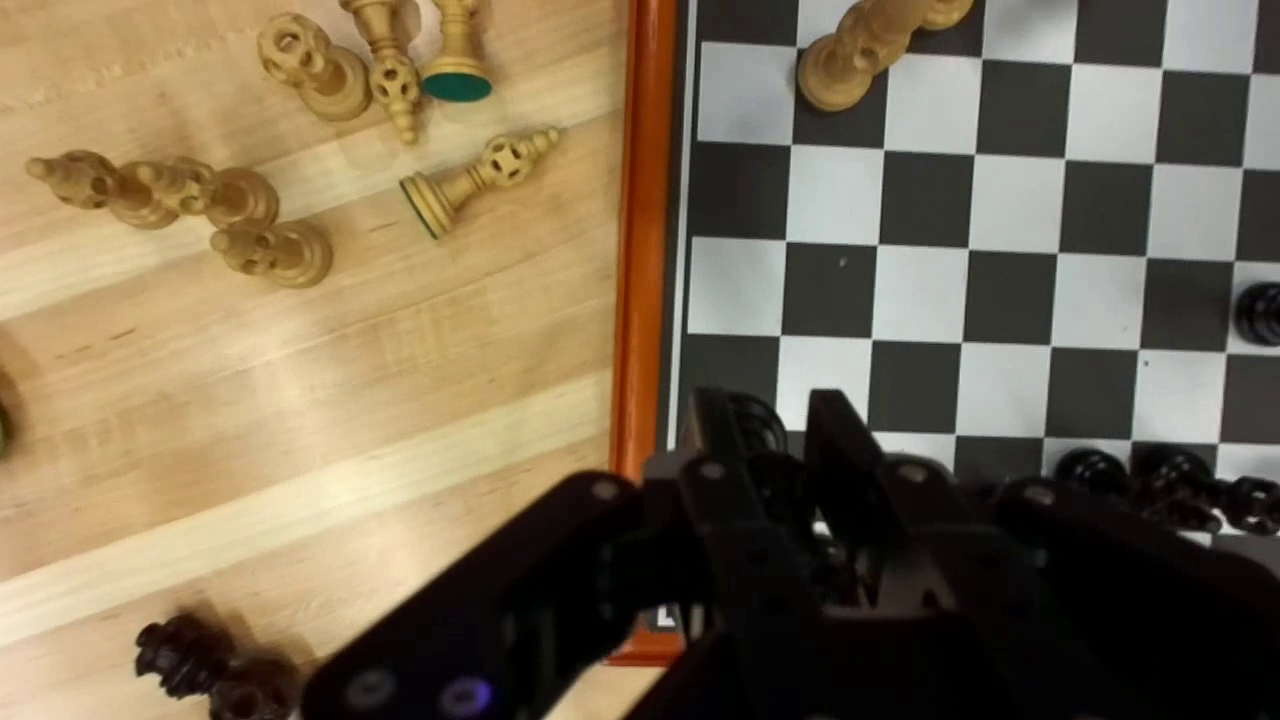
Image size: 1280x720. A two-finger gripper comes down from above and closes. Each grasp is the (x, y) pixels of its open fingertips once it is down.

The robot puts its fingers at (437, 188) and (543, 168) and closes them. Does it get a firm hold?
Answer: No

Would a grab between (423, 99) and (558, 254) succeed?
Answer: No

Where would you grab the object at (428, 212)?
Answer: [[443, 150], [538, 205]]

